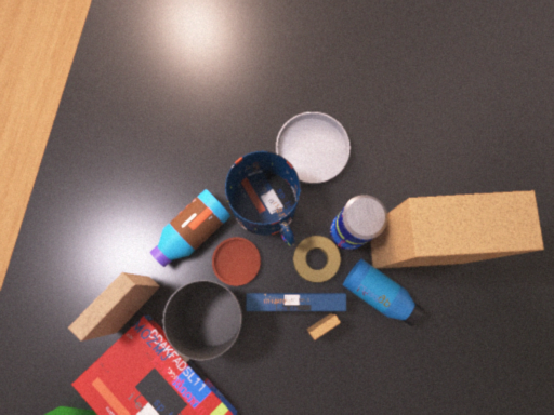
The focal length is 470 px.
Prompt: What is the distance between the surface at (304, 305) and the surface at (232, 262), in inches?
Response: 5

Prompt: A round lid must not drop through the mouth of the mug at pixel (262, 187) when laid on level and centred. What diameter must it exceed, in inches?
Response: 4

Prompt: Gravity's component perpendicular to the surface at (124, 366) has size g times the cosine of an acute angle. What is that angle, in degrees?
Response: 0

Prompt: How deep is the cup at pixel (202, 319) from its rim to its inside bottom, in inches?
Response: 4

